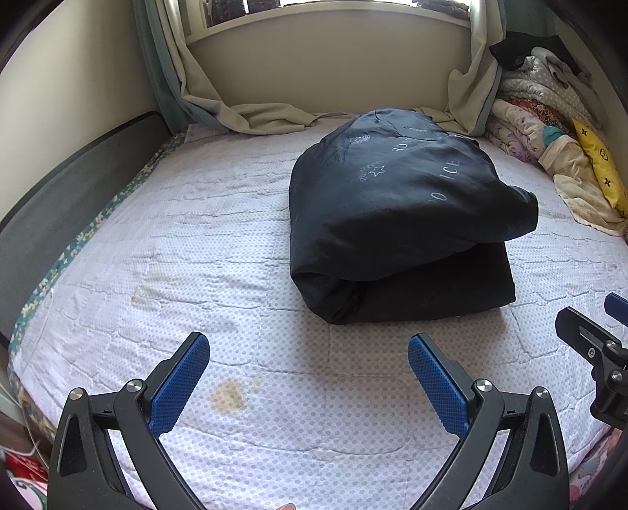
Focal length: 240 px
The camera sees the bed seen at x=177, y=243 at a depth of 375 mm.
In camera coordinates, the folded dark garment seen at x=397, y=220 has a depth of 156 mm.
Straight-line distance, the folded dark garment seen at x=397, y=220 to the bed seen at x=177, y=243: 361 mm.
